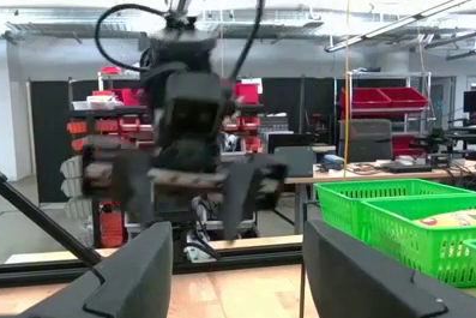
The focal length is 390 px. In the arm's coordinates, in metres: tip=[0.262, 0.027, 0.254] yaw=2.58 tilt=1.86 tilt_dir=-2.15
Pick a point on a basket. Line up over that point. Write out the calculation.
Basket: pixel (428, 247)
Spot straight below the gripper: below the picture
Error right in the picture ≈ 0.170 m
Error up in the picture ≈ 0.201 m
Picture right, in the arm's axes = (cos(yaw), sin(yaw)) = (cos(2.58), sin(2.58)) = (-0.846, 0.533)
Picture up, in the arm's axes = (-sin(yaw), cos(yaw)) = (-0.533, -0.846)
Move = error right * picture right + error up * picture up = 0.170 * (-0.846, 0.533) + 0.201 * (-0.533, -0.846) = (-0.251, -0.079) m
New position = tip + move = (0.262, 0.027) + (-0.251, -0.079) = (0.011, -0.052) m
Length of the move = sqrt((-0.251)^2 + (-0.079)^2) = 0.263 m
Lined up already (within 0.02 m)? 0.263 >= 0.02, so no
